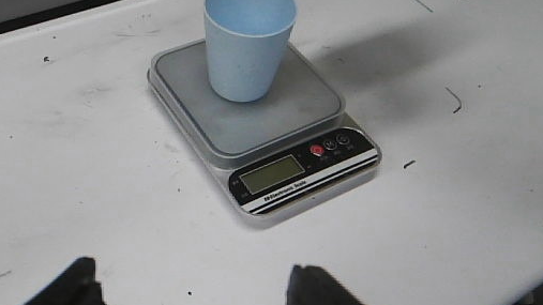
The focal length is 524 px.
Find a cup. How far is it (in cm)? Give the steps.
Position in the image: (248, 38)
Opposite edges: (206, 40), (288, 40)
Size in pixels = 288 - 206 = 82 px
Real size: about 6.5 cm
Distance from the camera = focal length * real size / size in pixels = 524 * 6.5 / 82 = 41.5 cm
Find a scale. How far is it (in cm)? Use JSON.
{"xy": [305, 117], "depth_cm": 46.4}
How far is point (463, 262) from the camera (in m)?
0.423
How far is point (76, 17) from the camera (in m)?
0.593
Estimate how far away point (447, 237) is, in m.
0.437
